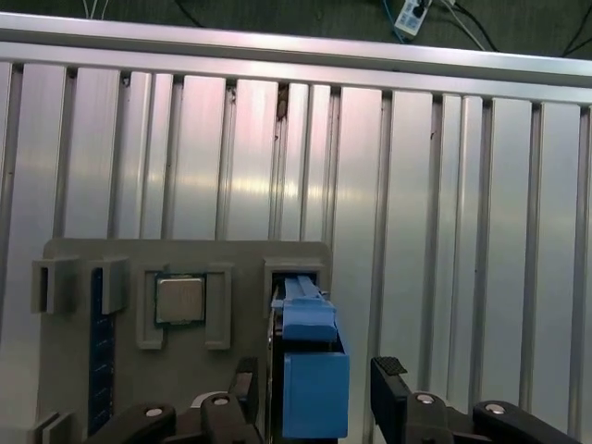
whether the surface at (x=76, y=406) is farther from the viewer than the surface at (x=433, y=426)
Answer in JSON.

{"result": true}

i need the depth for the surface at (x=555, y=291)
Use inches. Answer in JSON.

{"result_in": 11.1}

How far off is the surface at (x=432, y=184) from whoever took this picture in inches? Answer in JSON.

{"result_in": 11.2}

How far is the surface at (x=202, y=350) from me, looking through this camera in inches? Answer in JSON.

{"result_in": 10.3}

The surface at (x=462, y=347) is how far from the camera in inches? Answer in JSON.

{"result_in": 11.0}

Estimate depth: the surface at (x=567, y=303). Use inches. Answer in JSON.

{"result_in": 11.1}

